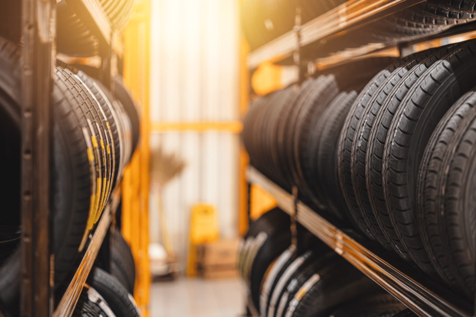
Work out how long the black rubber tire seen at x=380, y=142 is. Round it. roughly 0.6 m
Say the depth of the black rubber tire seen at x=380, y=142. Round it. roughly 1.8 m
